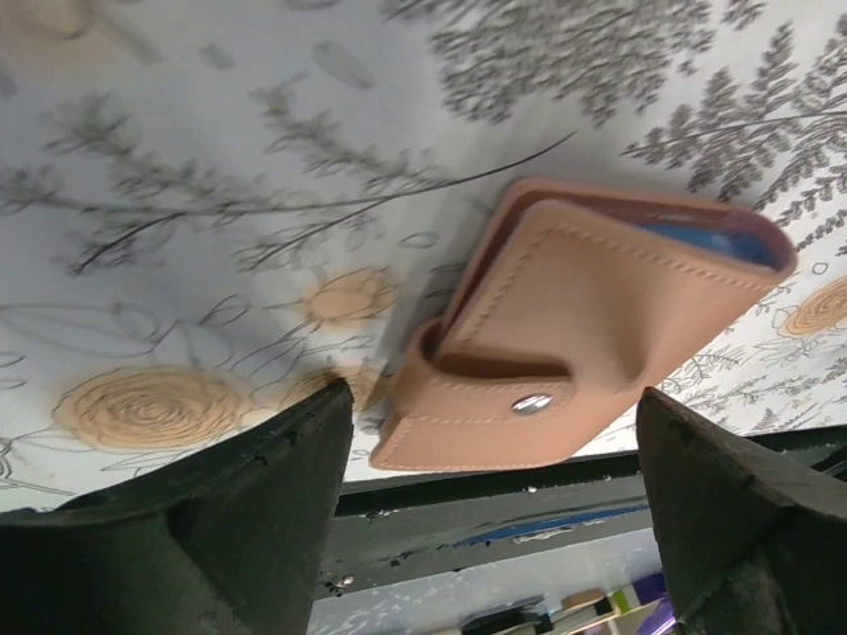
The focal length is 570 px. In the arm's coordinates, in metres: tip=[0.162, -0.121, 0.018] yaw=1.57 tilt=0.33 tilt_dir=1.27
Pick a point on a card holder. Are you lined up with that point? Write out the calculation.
Card holder: pixel (590, 303)
Going straight down, the gripper lands at: (489, 395)
Gap right in the image ≈ 0.021 m
Gap up in the image ≈ 0.037 m
Image right, in the arm's axes = (cos(yaw), sin(yaw)) = (cos(1.57), sin(1.57)) = (0.001, 1.000)
Image up, in the arm's axes = (-sin(yaw), cos(yaw)) = (-1.000, 0.001)
Move = gap right × image right + gap up × image up = 0.021 × (0.001, 1.000) + 0.037 × (-1.000, 0.001) = (-0.037, 0.021) m
Goal = tip + move = (0.162, -0.121) + (-0.037, 0.021) = (0.125, -0.100) m
Length of the move = √((-0.037)² + 0.021²) = 0.043 m
Lined up (within 0.02 m)? 0.043 ≥ 0.02, so no
